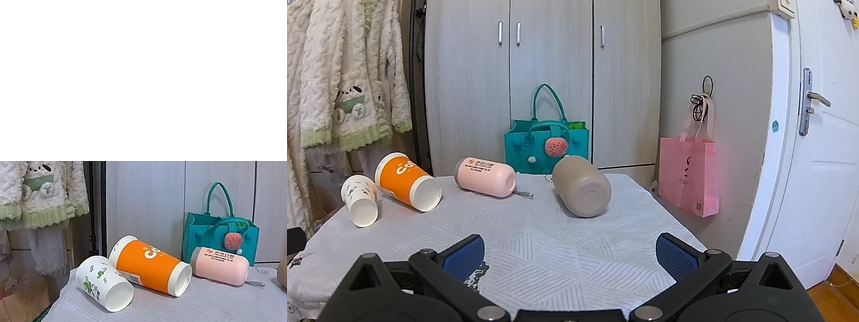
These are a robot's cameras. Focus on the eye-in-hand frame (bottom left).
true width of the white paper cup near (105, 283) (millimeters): 58
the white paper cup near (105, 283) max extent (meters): 0.10
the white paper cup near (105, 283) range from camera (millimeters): 367
